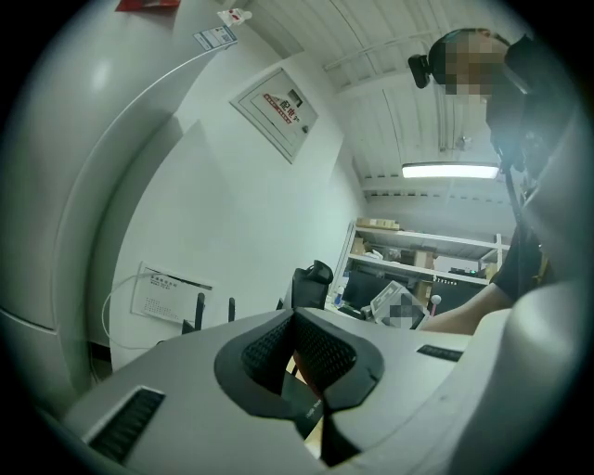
Depth reading at the surface at 316,229, in mm? Roughly is fine.

Roughly 1422 mm from the viewpoint.

The surface at 417,219 is how far from the camera, in mm? Roughly is fine.

1988 mm, roughly.

Tell me the distance from the camera to the surface at 310,142. [mm] Roughly is fine.

Maybe 886 mm.

If I'm looking through this camera, how far away is the surface at 230,210, in mm? Roughly is fine.

It's 584 mm away.

How far does the camera sit from the surface at 251,199, in mm? Roughly is fine.

It's 648 mm away.

What's the depth of the surface at 320,291 in this frame, in mm? Roughly is fine.

1201 mm or so.

How far into the scene is the surface at 290,131, counting from the camera, in mm? Roughly is fine.

That's 743 mm.

What is the distance between the surface at 320,291 and the surface at 417,219, measured point to point, in mm? Roughly is fine.

Just about 2200 mm.

